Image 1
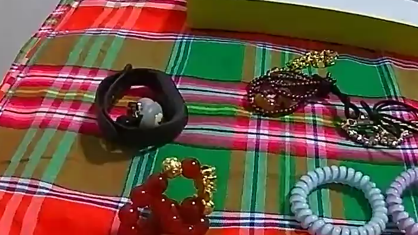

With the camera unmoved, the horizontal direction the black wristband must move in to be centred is right.
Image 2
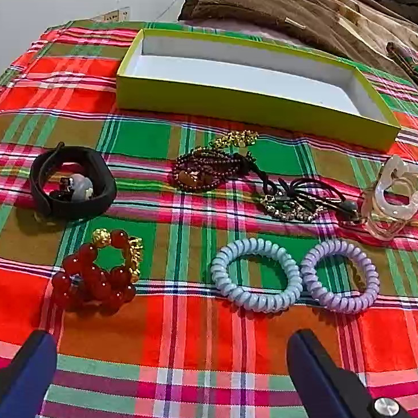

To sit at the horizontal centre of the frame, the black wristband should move right.
